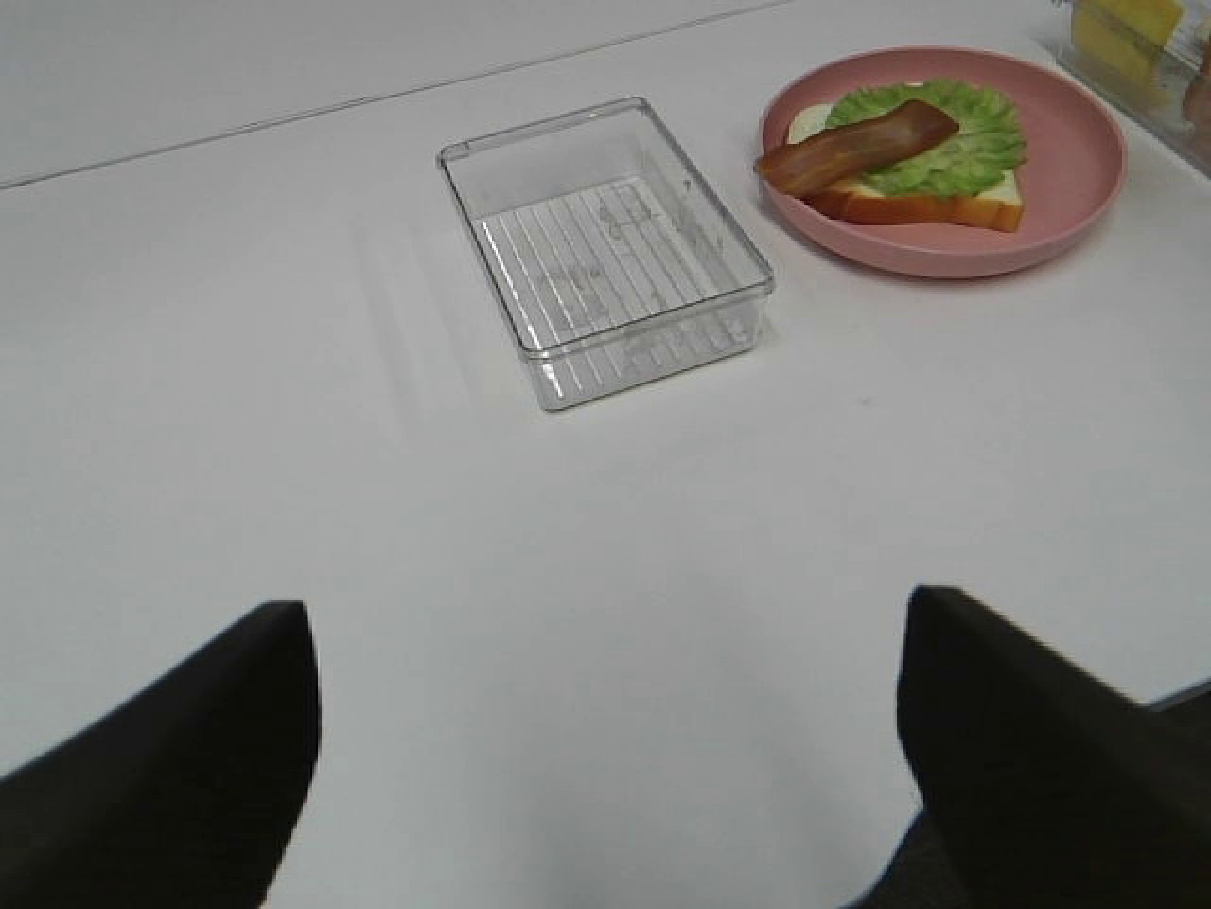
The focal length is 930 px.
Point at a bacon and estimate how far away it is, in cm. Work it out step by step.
Position in the image: (839, 152)
Edge pixels: (768, 180), (949, 116)
Size in pixels = √((949 − 768)² + (180 − 116)²) = 192 px
True size ≈ 11.6 cm
Depth = focal length × true size / size in pixels = 930 × 11.6 / 192 = 56.2 cm
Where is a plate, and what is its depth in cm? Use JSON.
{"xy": [1070, 180], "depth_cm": 55.3}
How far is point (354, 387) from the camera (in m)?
0.496
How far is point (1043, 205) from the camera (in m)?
0.547
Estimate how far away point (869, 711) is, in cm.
36.1
